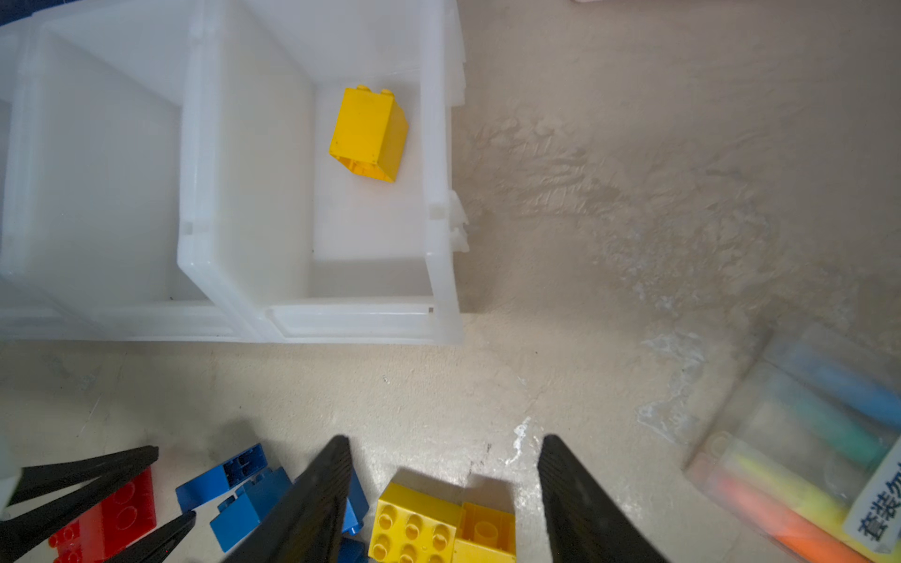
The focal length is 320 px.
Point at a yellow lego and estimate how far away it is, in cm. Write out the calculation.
Position in the image: (370, 130)
Endpoints: (336, 123), (405, 140)
Size in the image = √((405 − 336)² + (140 − 123)²) = 71 px
Physical size ≈ 4.2 cm
Distance from the camera = focal length × physical size ÷ size in the image = 320 × 4.2 ÷ 71 = 18.9 cm
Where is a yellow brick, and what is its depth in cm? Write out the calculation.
Position in the image: (486, 534)
Endpoints: (457, 532), (515, 532)
Size in the image = 515 − 457 = 58 px
Physical size ≈ 3.2 cm
Distance from the camera = focal length × physical size ÷ size in the image = 320 × 3.2 ÷ 58 = 17.7 cm
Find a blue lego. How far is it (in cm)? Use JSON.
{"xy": [223, 477], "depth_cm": 19.7}
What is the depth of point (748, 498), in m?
0.156
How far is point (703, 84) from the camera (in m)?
0.184
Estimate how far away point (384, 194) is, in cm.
21.5
